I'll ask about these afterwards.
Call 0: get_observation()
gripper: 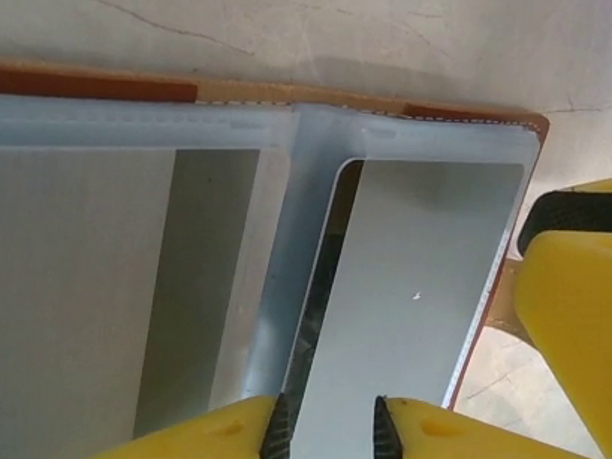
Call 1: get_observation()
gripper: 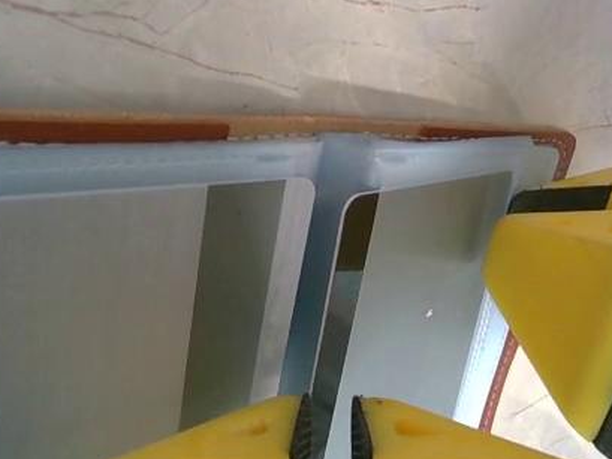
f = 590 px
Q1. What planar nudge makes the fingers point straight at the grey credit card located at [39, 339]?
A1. left: 4 cm and up: 2 cm

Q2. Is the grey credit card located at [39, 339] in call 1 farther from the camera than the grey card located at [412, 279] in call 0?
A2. no

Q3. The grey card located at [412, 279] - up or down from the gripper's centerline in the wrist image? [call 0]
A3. up

